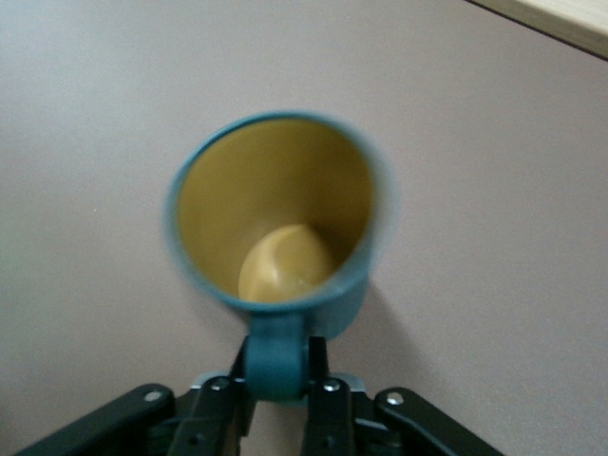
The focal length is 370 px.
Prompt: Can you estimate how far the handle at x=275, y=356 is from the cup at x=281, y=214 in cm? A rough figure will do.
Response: Straight line: 9 centimeters.

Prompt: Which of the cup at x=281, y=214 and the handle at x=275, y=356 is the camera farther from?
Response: That's the cup.

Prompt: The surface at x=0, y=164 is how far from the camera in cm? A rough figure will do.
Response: The depth is 34 centimeters.

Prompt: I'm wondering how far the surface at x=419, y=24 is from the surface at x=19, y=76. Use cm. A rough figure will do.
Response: Looks like 43 centimeters.

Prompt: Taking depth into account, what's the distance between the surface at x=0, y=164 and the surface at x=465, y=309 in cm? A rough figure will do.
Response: It comes to 40 centimeters.

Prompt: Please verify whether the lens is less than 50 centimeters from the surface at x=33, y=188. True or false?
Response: true

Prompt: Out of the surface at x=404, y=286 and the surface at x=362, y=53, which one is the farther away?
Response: Probably the surface at x=362, y=53.

